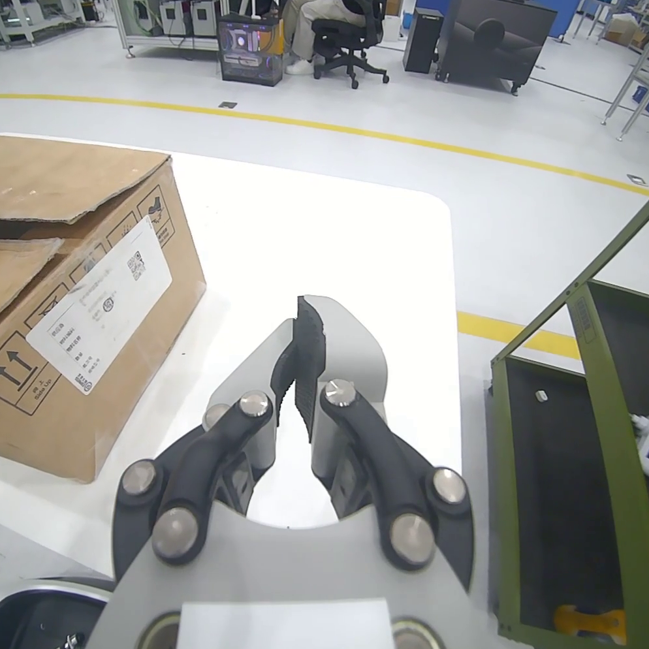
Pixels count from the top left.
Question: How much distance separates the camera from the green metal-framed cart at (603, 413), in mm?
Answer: It's roughly 495 mm from the lens.

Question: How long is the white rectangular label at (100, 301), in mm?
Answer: 128 mm, roughly.

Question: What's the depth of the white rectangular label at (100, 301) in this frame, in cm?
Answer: It's roughly 23.3 cm from the lens.

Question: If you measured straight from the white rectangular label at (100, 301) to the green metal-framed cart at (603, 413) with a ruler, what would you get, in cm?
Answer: Just about 73.4 cm.

